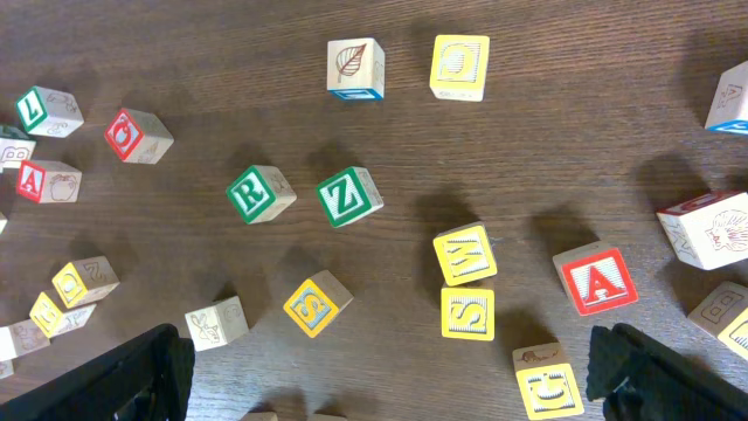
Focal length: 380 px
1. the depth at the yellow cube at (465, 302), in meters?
0.224 m
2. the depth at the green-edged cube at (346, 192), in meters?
0.241 m
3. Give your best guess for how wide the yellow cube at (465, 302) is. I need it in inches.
1.2 in
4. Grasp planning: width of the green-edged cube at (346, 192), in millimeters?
35 mm
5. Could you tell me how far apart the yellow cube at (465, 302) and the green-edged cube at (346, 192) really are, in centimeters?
9.9 cm
